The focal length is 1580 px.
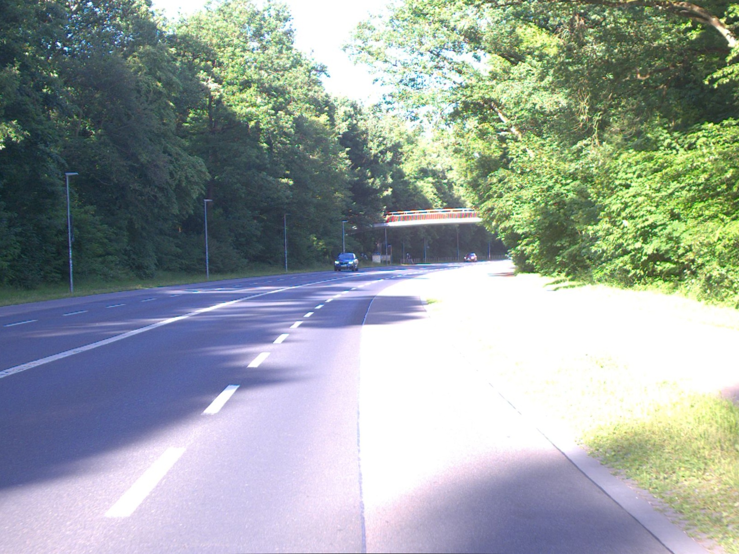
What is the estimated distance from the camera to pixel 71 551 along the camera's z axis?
8112mm

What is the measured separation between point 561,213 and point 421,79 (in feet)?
48.4

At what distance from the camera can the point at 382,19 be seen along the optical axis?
78571 millimetres

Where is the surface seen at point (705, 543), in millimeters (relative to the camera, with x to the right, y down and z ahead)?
(1824, 1437, 8613)

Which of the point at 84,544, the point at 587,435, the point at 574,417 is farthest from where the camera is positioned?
the point at 574,417

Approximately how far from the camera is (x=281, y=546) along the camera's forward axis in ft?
27.5

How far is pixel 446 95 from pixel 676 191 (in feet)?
92.0

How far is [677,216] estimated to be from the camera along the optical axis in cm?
4597

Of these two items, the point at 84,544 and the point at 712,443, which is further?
the point at 712,443

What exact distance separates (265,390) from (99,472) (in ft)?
22.4

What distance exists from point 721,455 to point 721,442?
506mm

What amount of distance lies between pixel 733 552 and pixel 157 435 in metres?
6.28

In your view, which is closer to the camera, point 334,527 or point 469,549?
point 469,549

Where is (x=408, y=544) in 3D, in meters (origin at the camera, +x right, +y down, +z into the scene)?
(0.21, 1.40, 8.39)

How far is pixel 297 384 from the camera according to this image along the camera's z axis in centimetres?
1861

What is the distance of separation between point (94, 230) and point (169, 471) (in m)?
65.8

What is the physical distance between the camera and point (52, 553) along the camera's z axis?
8236 mm

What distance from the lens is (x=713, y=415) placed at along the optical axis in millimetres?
13891

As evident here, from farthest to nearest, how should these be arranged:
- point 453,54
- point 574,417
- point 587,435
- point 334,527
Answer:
point 453,54 → point 574,417 → point 587,435 → point 334,527

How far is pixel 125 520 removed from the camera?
9188mm

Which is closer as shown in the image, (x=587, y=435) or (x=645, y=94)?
(x=587, y=435)

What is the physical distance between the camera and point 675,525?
923cm

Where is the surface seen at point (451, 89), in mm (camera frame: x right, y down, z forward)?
(3896, -8816, 74739)
